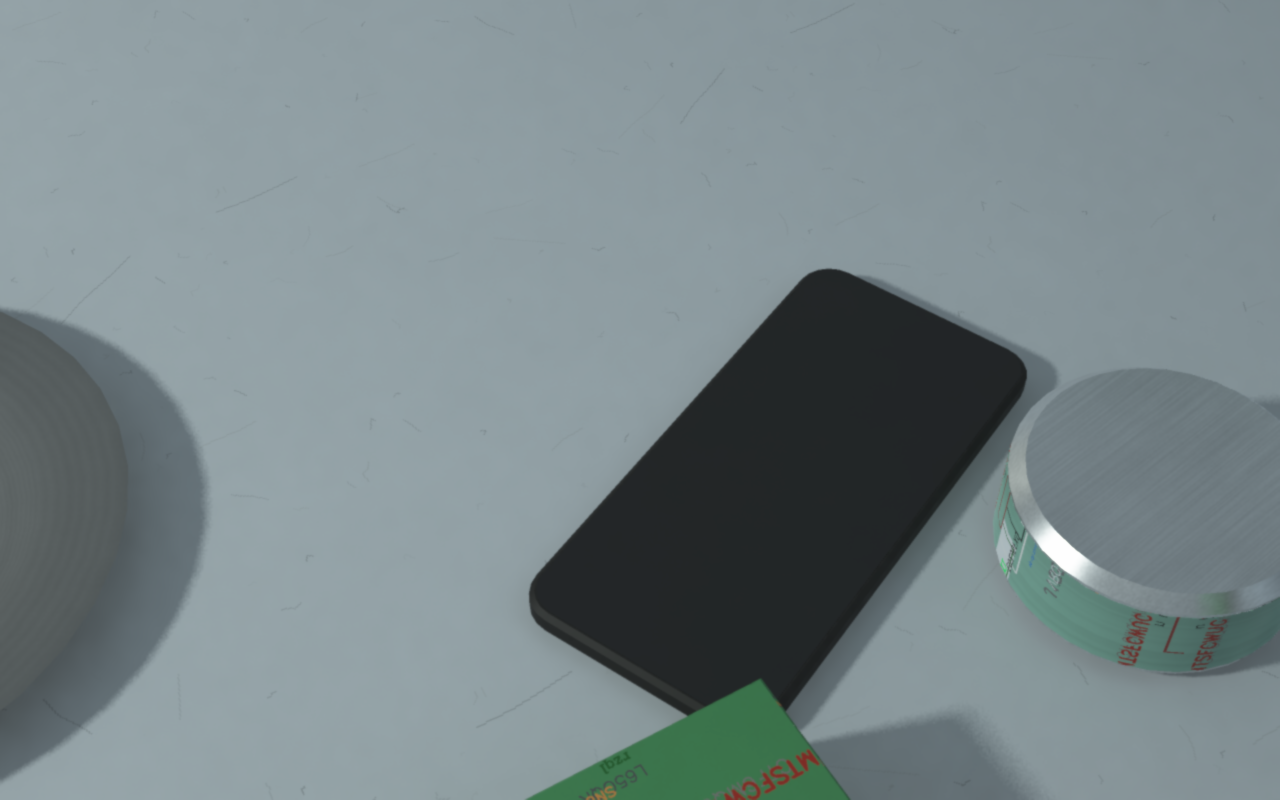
If you measured straight from the phone seen at (779,496) to the can seen at (1146,519) with a ruler, what would you get? No need to be exact.
approximately 0.10 meters

Quick one: the spot at (658,352) or the can seen at (1146,519), which is farther out from the camera?
the spot at (658,352)

How far does the spot at (415,176) lie from the point of view of this shot? No need to be exact.
approximately 0.63 meters

